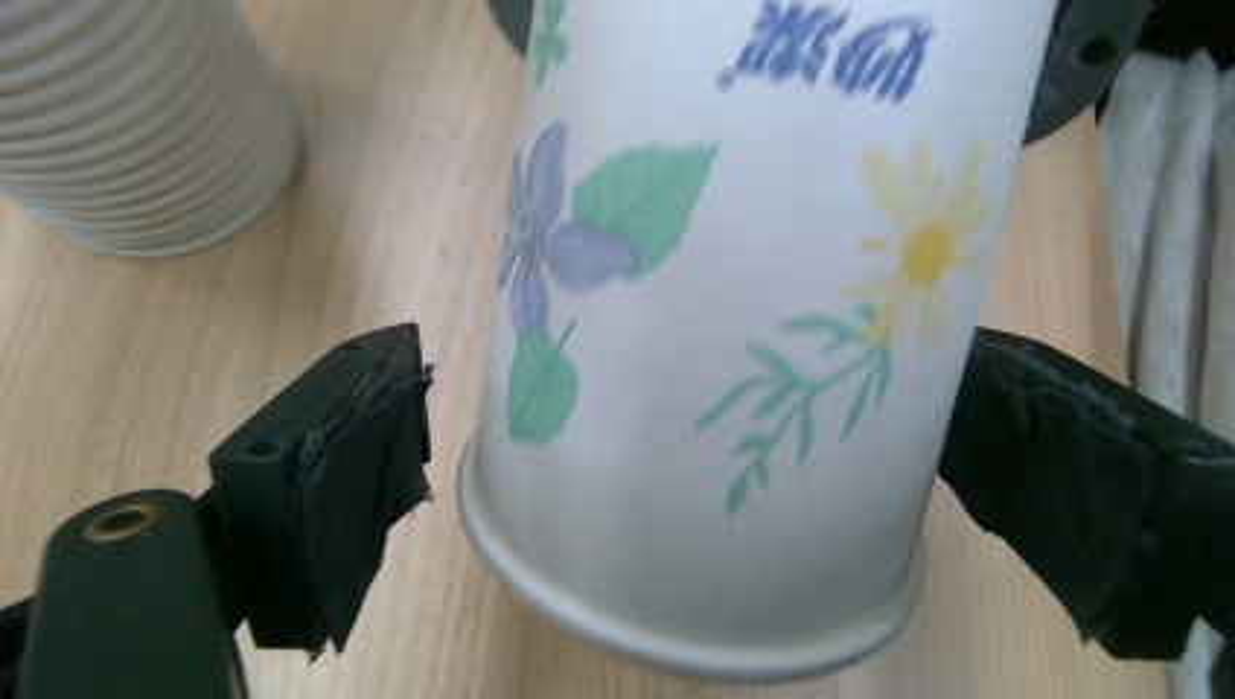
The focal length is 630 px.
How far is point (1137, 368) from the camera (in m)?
0.195
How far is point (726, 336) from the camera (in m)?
0.062
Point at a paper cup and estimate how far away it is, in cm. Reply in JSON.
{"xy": [770, 147], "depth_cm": 5.7}
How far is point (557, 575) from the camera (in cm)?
7.7
